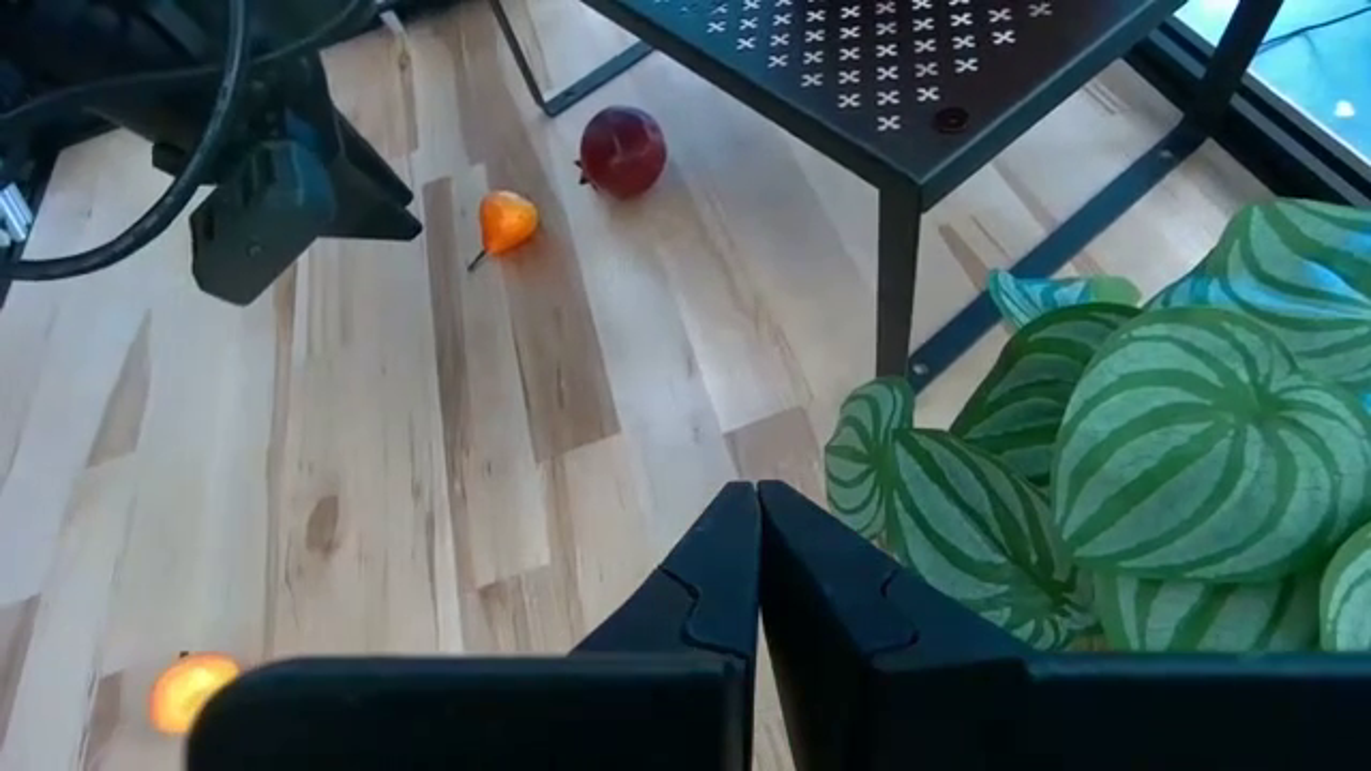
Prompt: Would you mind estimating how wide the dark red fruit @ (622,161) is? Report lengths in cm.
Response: approx. 4.6cm

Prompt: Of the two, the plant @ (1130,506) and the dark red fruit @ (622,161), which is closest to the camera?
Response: the plant

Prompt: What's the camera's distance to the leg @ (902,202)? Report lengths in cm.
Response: approx. 19.7cm

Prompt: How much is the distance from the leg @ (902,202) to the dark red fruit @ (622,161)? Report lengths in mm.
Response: approx. 220mm

